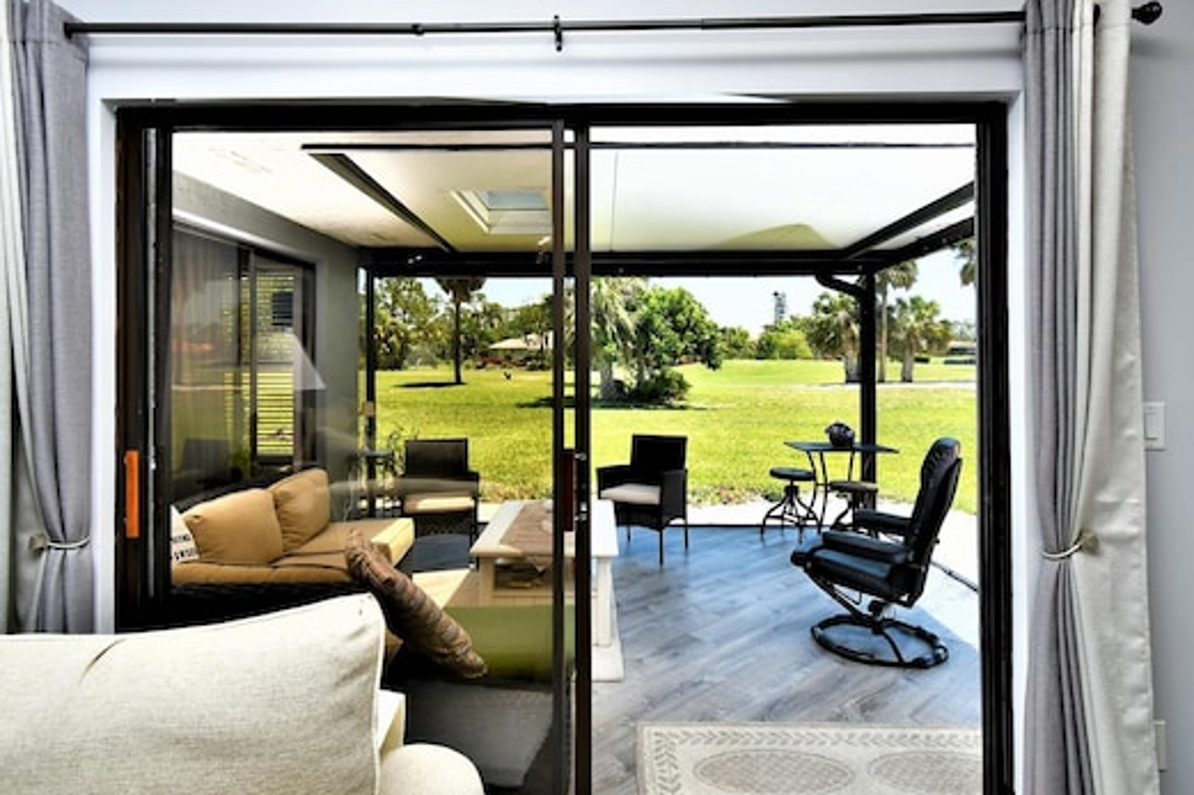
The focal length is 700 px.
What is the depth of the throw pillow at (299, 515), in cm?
205.7
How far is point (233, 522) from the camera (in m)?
2.049
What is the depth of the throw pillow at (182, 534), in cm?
203.3
